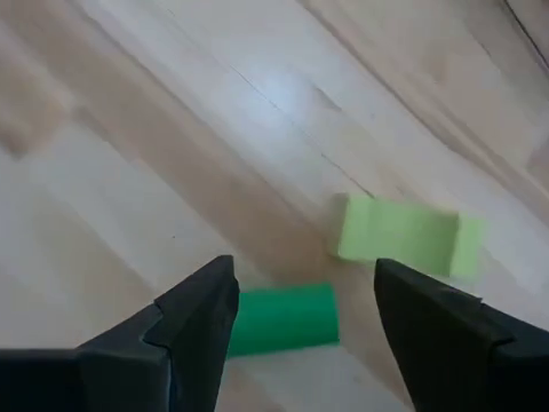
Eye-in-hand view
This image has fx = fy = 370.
Could you check if the green cylinder located at (281,318) is closer to the camera than 37 cm? (yes/no) Yes.
Check: the lime-green cube located at (408,238) nearer than 6 cm to camera? (yes/no) No.
camera to point (54,264) distance pls
A rough figure will do. 19 cm.
